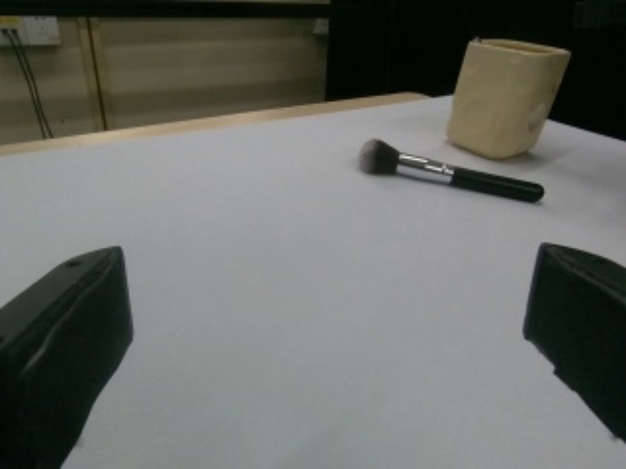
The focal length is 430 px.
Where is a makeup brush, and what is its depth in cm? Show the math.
Location: (382, 159)
Edge pixels: (360, 154), (541, 186)
Apparent size = sqrt((541 - 360)^2 + (186 - 154)^2) = 184 px
Real size: about 16.1 cm
Distance = focal length * real size / apparent size = 430 * 16.1 / 184 = 37.6 cm
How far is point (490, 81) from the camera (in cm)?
42.5
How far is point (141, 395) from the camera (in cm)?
18.6
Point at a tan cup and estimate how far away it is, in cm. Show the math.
Location: (511, 75)
Edge pixels: (458, 84), (549, 110)
Apparent size = sqrt((549 - 458)^2 + (110 - 84)^2) = 95 px
Real size: about 9.5 cm
Distance = focal length * real size / apparent size = 430 * 9.5 / 95 = 43.0 cm
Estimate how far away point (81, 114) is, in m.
1.42
